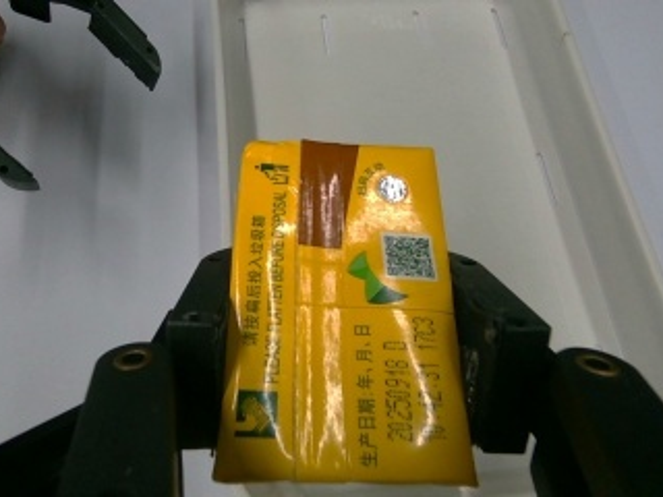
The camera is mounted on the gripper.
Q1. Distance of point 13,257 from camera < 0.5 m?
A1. yes

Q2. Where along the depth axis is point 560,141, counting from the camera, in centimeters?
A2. 27.4 cm

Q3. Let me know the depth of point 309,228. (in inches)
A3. 3.1 in

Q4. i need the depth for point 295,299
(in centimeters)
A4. 7.4 cm

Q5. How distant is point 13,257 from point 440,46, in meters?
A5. 0.292 m

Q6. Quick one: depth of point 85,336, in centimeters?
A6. 22.1 cm

